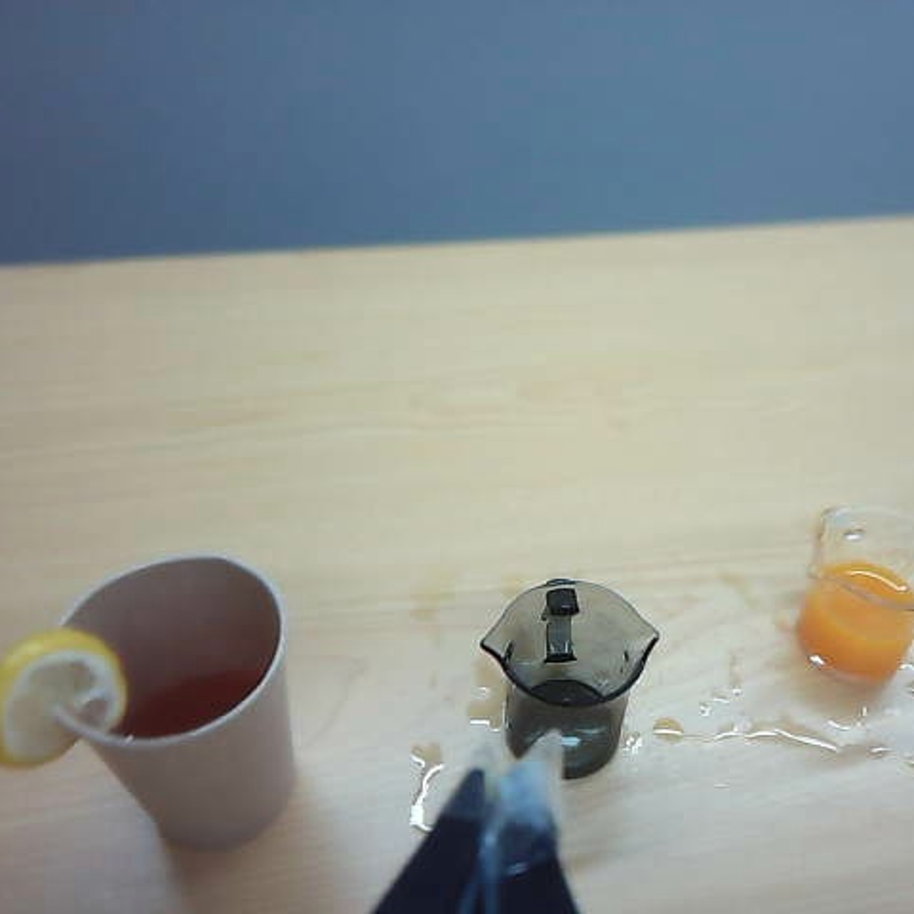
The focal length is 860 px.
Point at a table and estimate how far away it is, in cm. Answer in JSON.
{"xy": [526, 421], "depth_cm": 52.4}
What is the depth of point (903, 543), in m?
0.467
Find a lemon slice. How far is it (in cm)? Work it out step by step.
Pixel: (46, 695)
Endpoints: (17, 645), (71, 744)
Span in the image = sqrt((71 - 17)^2 + (744 - 645)^2) = 113 px
Actual span ≈ 3.4 cm
Depth = focal length * actual span / span in the image = 860 * 3.4 / 113 = 25.9 cm
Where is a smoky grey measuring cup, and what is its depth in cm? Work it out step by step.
Pixel: (566, 671)
Endpoints: (532, 743), (590, 583)
Span in the image = sqrt((590 - 532)^2 + (743 - 583)^2) = 170 px
Actual span ≈ 7.1 cm
Depth = focal length * actual span / span in the image = 860 * 7.1 / 170 = 35.9 cm
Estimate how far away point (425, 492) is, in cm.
47.3
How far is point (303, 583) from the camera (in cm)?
42.1
